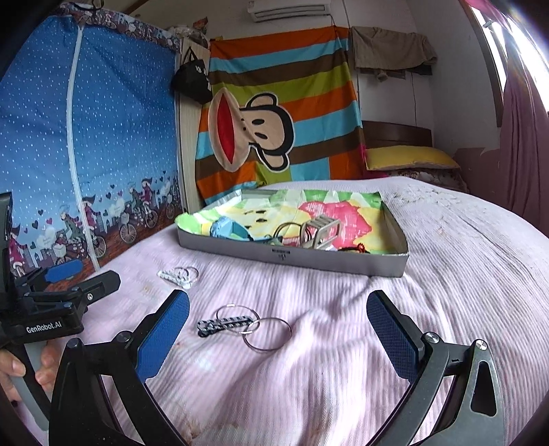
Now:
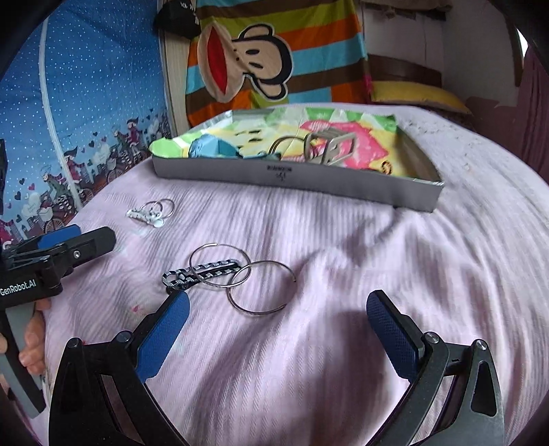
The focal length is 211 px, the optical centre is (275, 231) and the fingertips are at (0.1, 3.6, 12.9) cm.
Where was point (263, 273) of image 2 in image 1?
[268, 326]
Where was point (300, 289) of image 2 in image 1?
[294, 335]
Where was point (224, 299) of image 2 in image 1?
[241, 341]
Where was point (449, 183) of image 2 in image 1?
[420, 249]
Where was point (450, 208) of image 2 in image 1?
[417, 271]
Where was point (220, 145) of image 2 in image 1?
[234, 226]
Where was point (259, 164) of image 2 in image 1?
[266, 247]
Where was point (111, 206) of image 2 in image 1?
[142, 265]
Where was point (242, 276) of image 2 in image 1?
[254, 327]
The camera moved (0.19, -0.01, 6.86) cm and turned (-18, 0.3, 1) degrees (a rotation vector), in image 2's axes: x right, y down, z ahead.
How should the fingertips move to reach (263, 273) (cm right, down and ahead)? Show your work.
Match in image 1: (268, 326)
Lens distortion: too large to triangulate
Depth ~ 14.1 cm
Right of the camera = (x - centre x) * depth / focal length = (263 - 275) * 14.1 / 211 = -0.8 cm
Down from the camera = (y - centre y) * depth / focal length = (273 - 231) * 14.1 / 211 = 2.8 cm
Offset = (right, down, depth) - fingertips = (-0.8, 2.8, 14.1) - (0.1, 3.6, 12.9) = (-0.9, -0.8, 1.2) cm
Between the fingers? maybe
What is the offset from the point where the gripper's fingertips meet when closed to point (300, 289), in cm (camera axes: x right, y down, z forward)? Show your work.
Match in image 1: (294, 335)
Lens distortion: too large to triangulate
Depth ~ 12.5 cm
Right of the camera ~ 1.5 cm
Down from the camera ~ 3.6 cm
Offset = (right, down, depth) - fingertips = (1.5, 3.6, 12.5) - (0.1, 3.6, 12.9) = (1.4, 0.0, -0.4) cm
Between the fingers? yes
